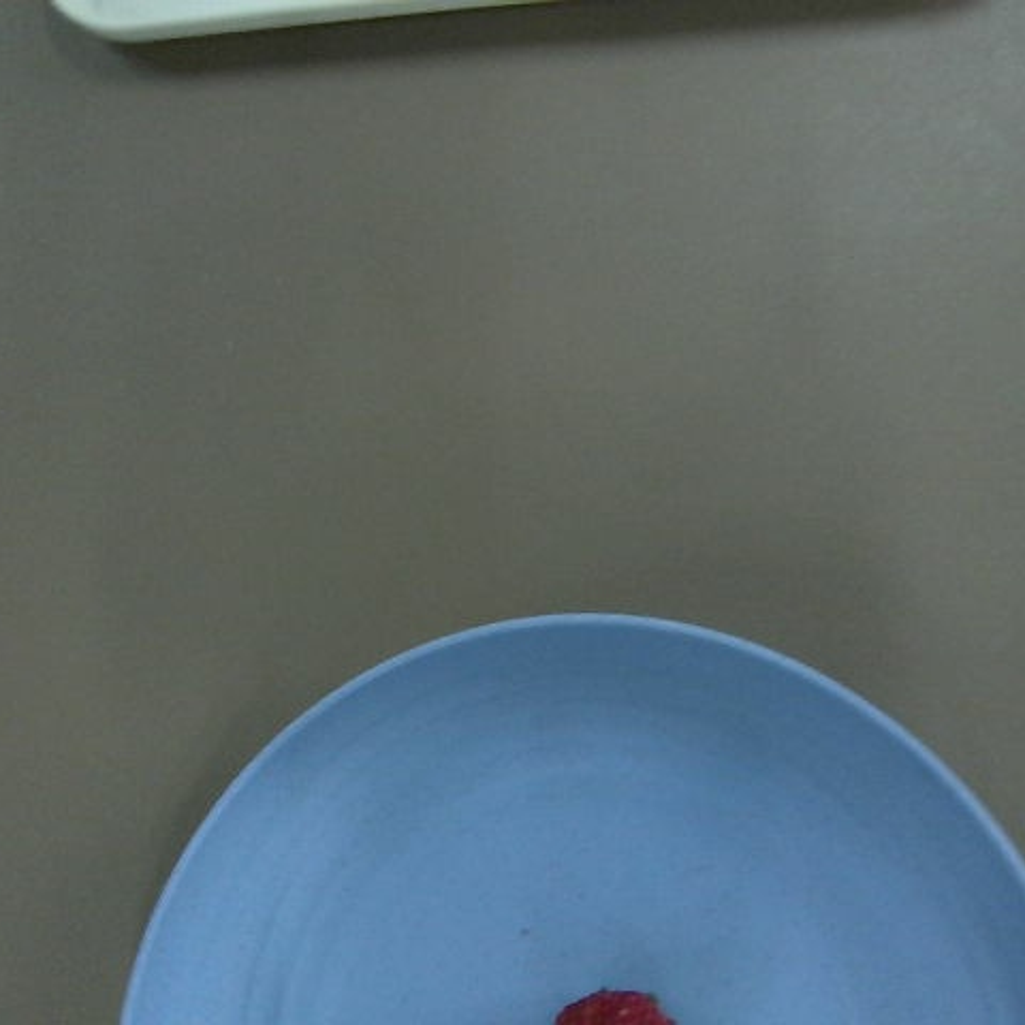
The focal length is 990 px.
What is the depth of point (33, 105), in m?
0.326
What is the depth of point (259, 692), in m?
0.285
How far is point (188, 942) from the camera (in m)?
0.248
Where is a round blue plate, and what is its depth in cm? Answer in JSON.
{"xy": [539, 812], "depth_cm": 26.3}
